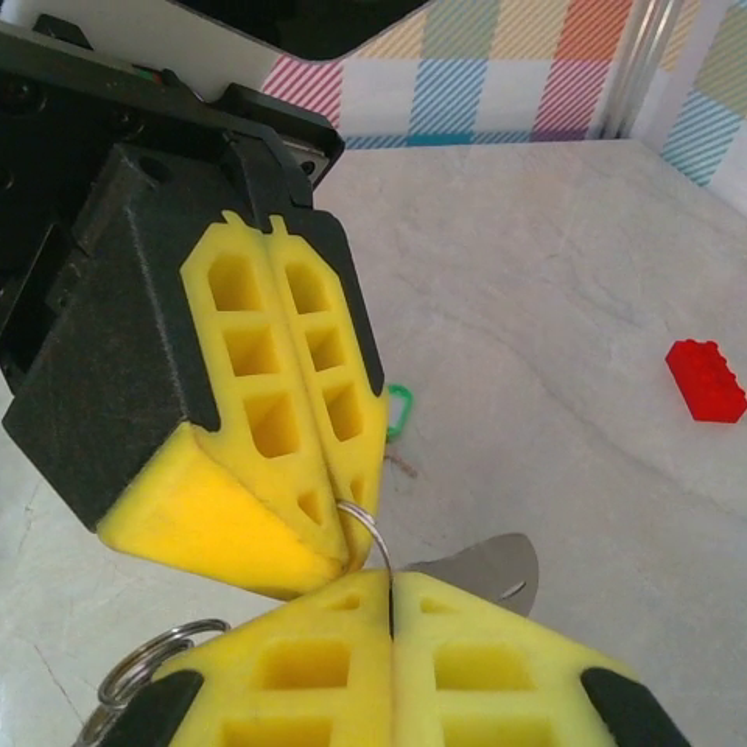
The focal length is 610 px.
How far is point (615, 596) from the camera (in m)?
0.32
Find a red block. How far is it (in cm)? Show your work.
Pixel: (711, 392)
Opposite edges: (686, 340), (727, 422)
Apparent span = sqrt((727 - 686)^2 + (422 - 340)^2) = 92 px
Real span ≈ 6.6 cm
Distance from the camera = focal length * real span / apparent span = 610 * 6.6 / 92 = 43.8 cm
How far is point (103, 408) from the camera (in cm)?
9.5
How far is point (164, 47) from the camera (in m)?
0.12
